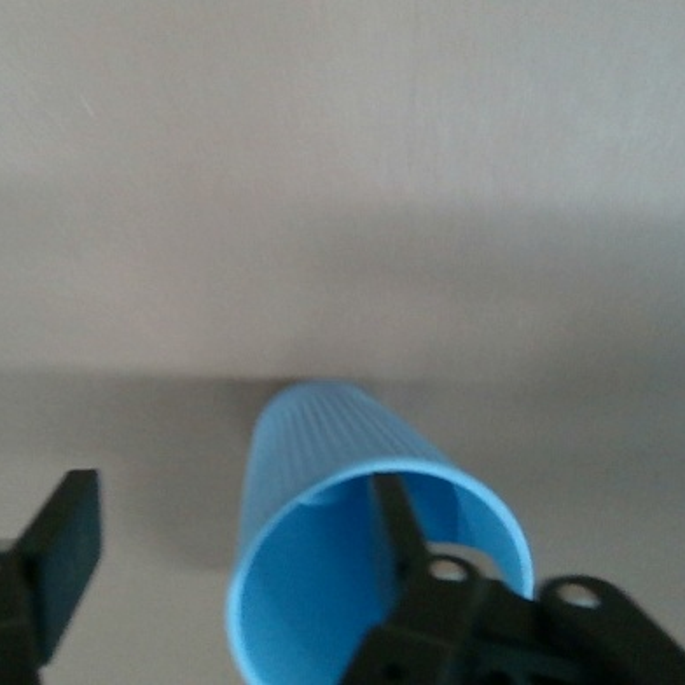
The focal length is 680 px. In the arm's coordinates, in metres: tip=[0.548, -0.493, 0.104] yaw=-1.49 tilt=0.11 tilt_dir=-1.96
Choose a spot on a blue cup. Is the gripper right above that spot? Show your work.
Blue cup: pixel (306, 598)
Where the gripper would land: (232, 529)
Offset right in the image ~ 0.023 m
Offset up in the image ~ -0.044 m
Image right, in the arm's axes = (cos(yaw), sin(yaw)) = (cos(-1.49), sin(-1.49)) = (0.081, -0.997)
Image up, in the arm's axes = (-sin(yaw), cos(yaw)) = (0.997, 0.081)
Move = offset right * image right + offset up * image up = 0.023 * (0.081, -0.997) + (-0.044) * (0.997, 0.081) = (-0.042, -0.026) m
Target = tip + move = (0.548, -0.493) + (-0.042, -0.026) = (0.506, -0.519) m
Length of the move = sqrt((-0.042)**2 + (-0.026)**2) = 0.049 m
Lined up (within 0.02 m)? 0.049 >= 0.02, so no
